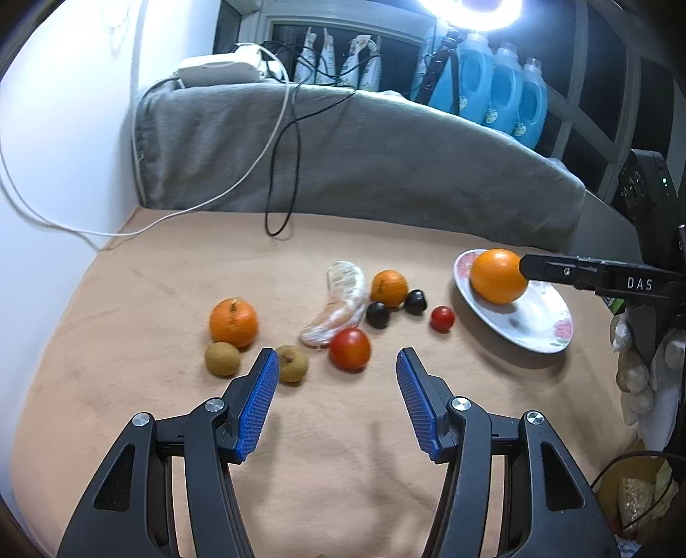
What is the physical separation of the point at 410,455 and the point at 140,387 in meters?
0.205

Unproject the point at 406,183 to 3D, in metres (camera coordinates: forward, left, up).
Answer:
(0.357, -0.100, 0.148)

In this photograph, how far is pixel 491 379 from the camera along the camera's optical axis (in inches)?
8.02

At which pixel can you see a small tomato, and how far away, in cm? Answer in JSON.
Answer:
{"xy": [443, 318], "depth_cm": 23.7}

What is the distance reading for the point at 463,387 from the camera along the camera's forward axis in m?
0.197

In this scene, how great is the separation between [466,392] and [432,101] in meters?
0.549

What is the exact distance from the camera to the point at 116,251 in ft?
0.834

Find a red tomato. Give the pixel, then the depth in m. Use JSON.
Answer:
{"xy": [350, 348], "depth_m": 0.192}

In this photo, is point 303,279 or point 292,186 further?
point 292,186

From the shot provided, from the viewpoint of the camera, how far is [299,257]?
0.977 feet

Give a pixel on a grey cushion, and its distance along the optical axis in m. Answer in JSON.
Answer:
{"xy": [343, 150], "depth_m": 0.320}

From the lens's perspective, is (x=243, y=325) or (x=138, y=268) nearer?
(x=243, y=325)

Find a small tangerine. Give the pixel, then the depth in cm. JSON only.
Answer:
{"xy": [234, 322], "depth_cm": 18.9}

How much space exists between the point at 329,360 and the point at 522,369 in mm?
197

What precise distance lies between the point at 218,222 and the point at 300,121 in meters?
0.176

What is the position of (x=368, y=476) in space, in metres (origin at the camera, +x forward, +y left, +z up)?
(0.136, -0.019, -0.122)

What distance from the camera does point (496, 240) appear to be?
0.432m

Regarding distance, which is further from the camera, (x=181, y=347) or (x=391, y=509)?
(x=181, y=347)

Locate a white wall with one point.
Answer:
(56,129)

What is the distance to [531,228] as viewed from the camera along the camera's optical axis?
0.411 meters

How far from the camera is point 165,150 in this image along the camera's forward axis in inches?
10.93

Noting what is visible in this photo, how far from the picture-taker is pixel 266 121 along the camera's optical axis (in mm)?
283
